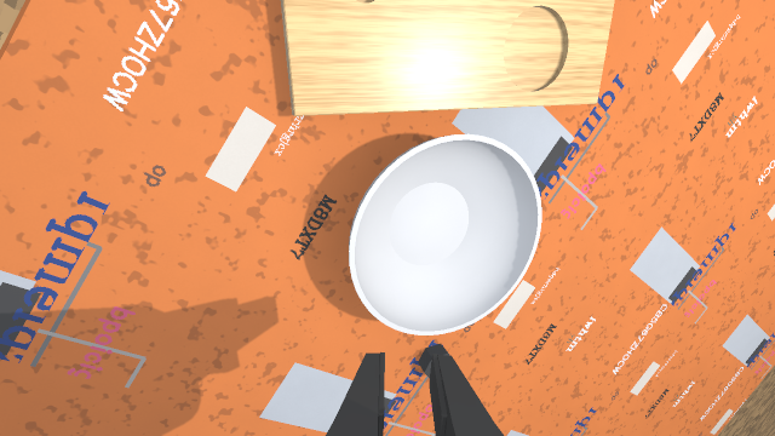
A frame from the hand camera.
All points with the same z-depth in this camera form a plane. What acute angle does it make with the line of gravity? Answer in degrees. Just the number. 63
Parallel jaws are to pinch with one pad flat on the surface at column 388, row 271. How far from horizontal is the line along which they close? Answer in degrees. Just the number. 56
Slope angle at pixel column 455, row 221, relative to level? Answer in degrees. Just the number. 0
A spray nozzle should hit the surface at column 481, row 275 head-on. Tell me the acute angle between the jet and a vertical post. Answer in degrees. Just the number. 42
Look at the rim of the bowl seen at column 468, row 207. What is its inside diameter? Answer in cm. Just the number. 10.0
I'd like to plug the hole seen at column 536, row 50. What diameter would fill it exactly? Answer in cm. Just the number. 3.9
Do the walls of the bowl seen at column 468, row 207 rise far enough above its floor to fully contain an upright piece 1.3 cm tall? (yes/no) Yes.
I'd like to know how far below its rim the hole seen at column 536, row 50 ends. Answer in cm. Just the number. 0.3
